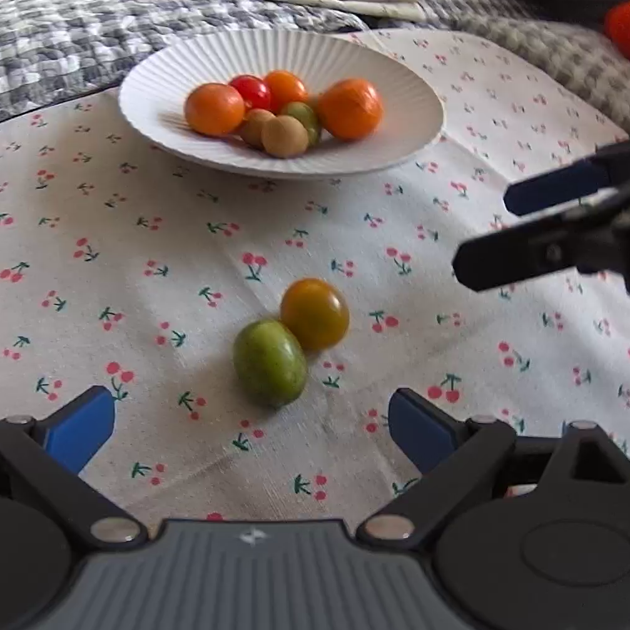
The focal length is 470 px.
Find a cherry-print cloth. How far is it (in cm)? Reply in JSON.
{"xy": [47, 256], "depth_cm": 23.3}
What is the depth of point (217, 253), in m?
0.23
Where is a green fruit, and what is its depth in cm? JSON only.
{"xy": [269, 363], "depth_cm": 17.1}
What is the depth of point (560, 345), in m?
0.20
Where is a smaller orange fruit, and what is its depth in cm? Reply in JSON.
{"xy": [214, 109], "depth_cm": 26.3}
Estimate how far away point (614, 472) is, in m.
0.06
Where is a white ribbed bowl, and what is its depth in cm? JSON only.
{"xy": [155, 89], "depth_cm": 29.3}
